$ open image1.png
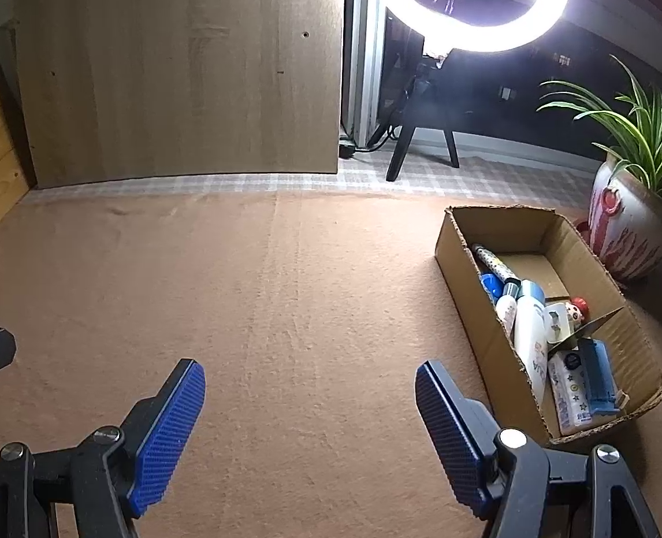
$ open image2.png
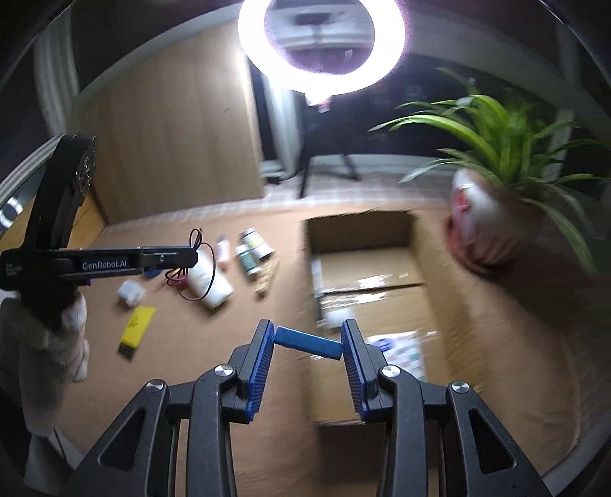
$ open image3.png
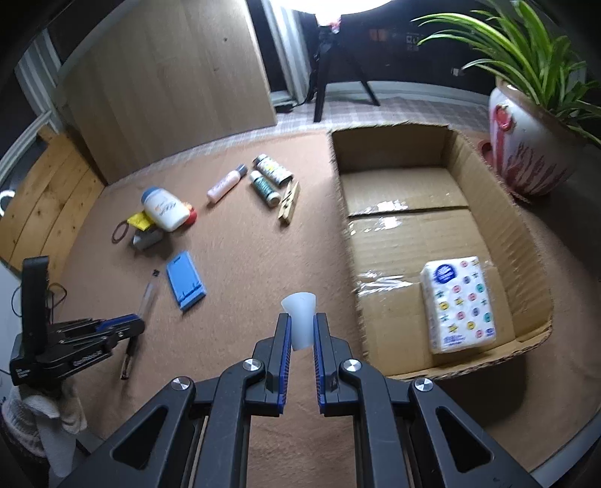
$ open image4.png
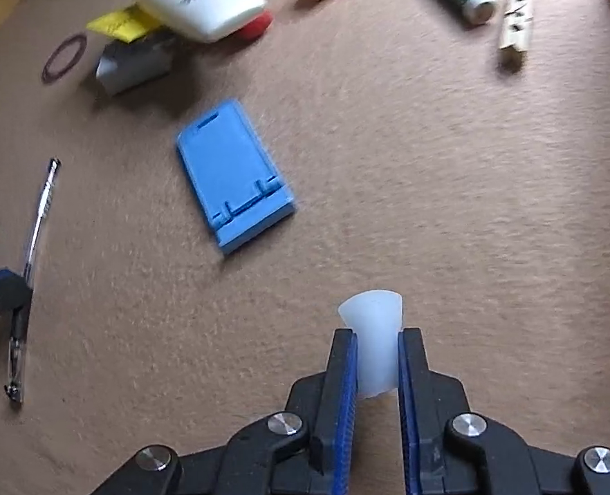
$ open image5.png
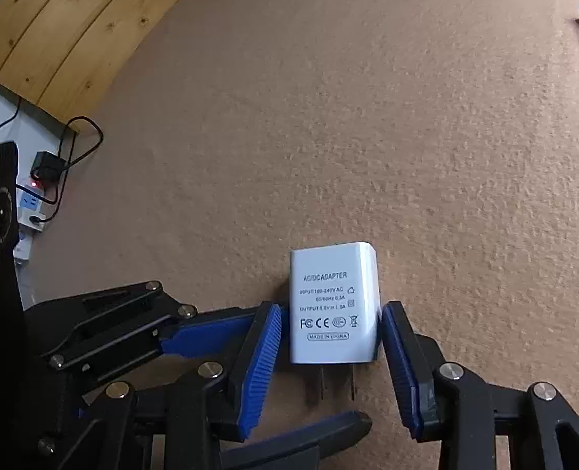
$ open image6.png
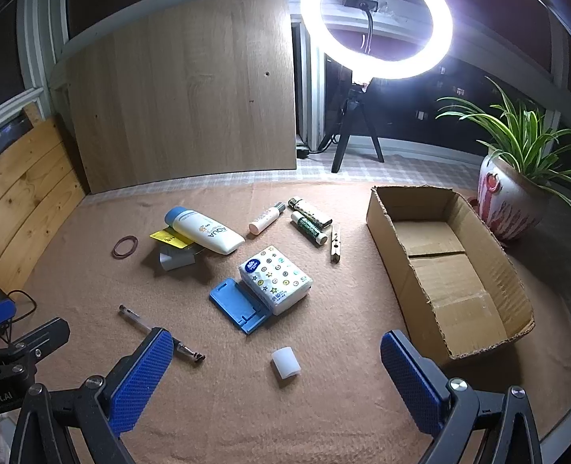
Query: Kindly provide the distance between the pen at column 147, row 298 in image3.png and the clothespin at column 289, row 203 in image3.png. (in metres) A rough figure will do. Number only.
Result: 0.22
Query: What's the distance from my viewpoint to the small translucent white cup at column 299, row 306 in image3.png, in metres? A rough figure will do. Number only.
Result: 0.13
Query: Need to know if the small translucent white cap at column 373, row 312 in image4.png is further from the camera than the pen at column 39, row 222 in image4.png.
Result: No
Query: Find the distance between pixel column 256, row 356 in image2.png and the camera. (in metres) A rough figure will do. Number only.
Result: 0.09
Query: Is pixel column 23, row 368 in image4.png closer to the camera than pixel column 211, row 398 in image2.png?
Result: No
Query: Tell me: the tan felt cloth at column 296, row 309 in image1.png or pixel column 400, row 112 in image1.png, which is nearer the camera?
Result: tan felt cloth at column 296, row 309 in image1.png
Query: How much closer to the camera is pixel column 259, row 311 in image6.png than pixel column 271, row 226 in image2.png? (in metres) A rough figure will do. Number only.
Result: 0.15
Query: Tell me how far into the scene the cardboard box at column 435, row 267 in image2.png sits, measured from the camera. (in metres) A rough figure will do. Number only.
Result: 0.27
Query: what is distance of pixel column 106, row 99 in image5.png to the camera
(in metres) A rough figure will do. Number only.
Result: 0.36
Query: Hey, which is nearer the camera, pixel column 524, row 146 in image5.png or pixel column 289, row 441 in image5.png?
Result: pixel column 289, row 441 in image5.png
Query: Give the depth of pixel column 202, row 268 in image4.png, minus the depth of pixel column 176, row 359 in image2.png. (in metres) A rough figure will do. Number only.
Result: -0.09
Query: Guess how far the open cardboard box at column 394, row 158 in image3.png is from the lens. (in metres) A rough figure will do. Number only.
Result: 0.26
